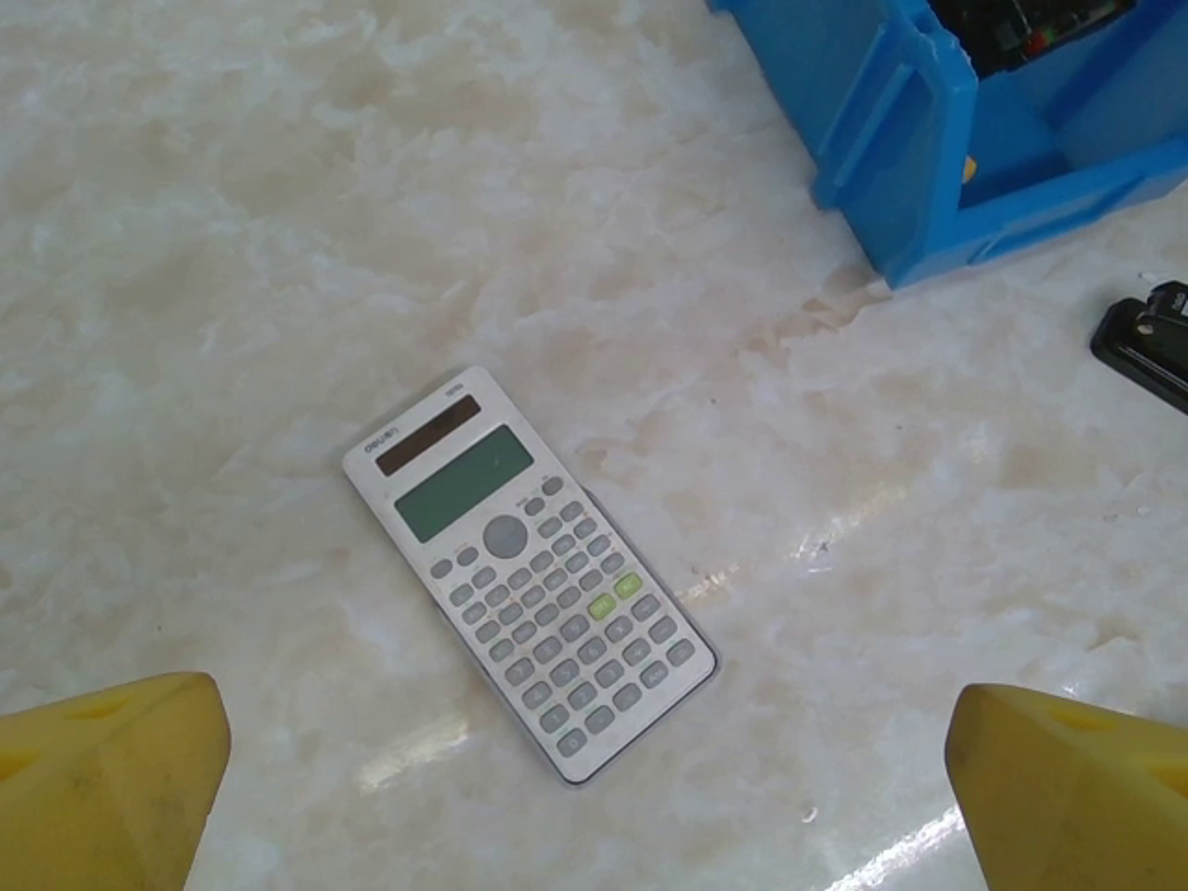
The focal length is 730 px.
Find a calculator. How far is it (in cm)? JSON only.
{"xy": [576, 632], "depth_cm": 29.8}
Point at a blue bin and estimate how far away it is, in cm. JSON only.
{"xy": [1073, 138], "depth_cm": 37.4}
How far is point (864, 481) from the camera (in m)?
0.33
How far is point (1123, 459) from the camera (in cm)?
34.0
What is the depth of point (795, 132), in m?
0.39
